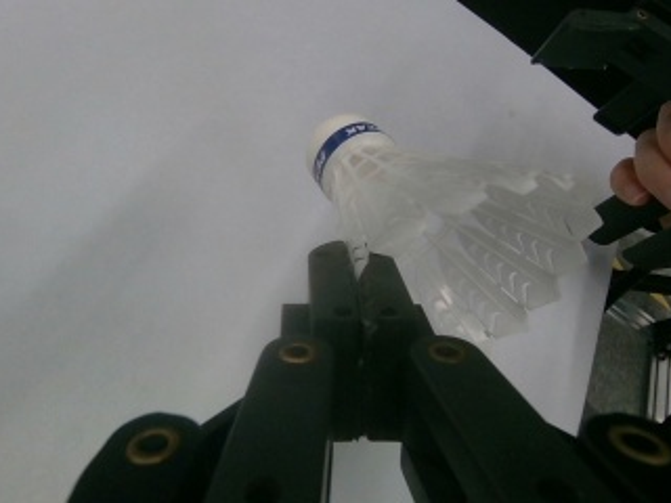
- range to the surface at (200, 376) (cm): 18.1
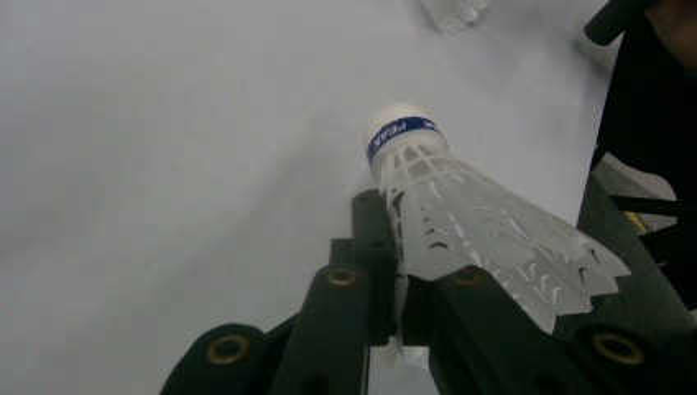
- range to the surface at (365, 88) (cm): 18.6
